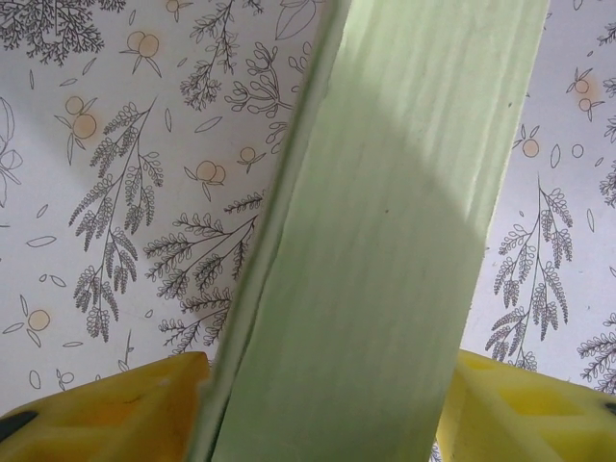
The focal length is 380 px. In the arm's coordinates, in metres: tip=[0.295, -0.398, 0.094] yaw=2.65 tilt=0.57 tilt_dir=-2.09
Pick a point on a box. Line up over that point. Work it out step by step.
Box: pixel (385, 242)
Where the gripper would land: (318, 368)
Offset right in the image ≈ 0.012 m
Offset up in the image ≈ 0.029 m
Image right, in the arm's axes = (cos(yaw), sin(yaw)) = (cos(2.65), sin(2.65)) = (-0.882, 0.472)
Image up, in the arm's axes = (-sin(yaw), cos(yaw)) = (-0.472, -0.882)
Move = offset right · image right + offset up · image up = 0.012 · (-0.882, 0.472) + 0.029 · (-0.472, -0.882) = (-0.024, -0.020) m
Goal = tip + move = (0.295, -0.398) + (-0.024, -0.020) = (0.271, -0.418) m
Distance to move = √((-0.024)² + (-0.020)²) = 0.031 m
Lined up to begin with (within 0.02 m)? 0.031 ≥ 0.02, so no
